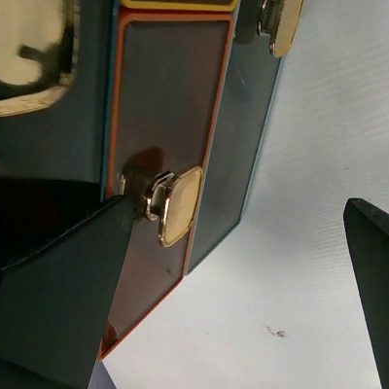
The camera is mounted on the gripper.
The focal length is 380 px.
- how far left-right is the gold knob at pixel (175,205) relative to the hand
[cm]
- Left by 2.8 centimeters
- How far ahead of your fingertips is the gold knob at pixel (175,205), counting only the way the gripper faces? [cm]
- 0.8 centimeters
